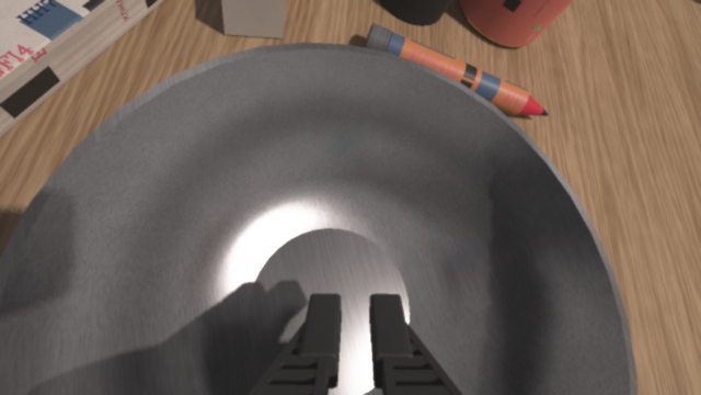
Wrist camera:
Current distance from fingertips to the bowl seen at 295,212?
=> approx. 0.065 m
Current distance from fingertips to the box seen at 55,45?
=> approx. 0.167 m
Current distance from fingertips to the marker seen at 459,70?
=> approx. 0.165 m
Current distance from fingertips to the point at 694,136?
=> approx. 0.351 m
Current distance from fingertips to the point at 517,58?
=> approx. 0.240 m
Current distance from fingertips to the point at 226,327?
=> approx. 0.061 m
